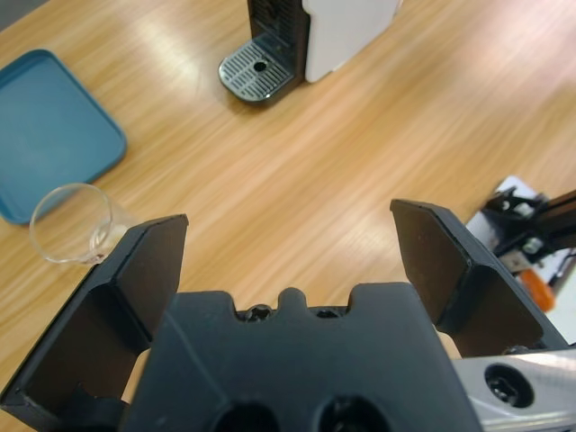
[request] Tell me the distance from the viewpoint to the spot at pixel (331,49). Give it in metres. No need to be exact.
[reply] 0.33m
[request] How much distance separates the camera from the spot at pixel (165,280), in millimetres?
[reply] 101mm
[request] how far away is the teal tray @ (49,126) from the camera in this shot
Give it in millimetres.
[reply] 340mm
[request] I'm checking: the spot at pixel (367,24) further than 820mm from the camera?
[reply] No
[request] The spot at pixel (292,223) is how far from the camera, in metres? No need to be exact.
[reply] 0.32m
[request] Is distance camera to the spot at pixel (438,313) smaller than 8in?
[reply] Yes
